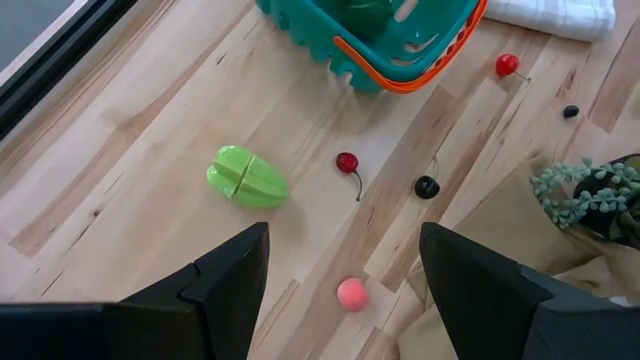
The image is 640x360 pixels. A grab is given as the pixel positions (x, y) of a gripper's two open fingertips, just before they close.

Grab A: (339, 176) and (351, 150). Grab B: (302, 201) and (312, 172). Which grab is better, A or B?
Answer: A

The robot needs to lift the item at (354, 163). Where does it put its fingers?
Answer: [[319, 162], [371, 162]]

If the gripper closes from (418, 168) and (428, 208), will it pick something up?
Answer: Yes

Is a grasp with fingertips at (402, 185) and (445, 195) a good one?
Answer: Yes

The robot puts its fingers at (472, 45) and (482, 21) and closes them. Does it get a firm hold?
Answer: No

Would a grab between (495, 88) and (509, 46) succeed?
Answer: Yes

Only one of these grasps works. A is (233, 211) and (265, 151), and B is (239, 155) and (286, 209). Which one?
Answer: A

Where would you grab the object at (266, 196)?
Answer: [[230, 211], [269, 155]]

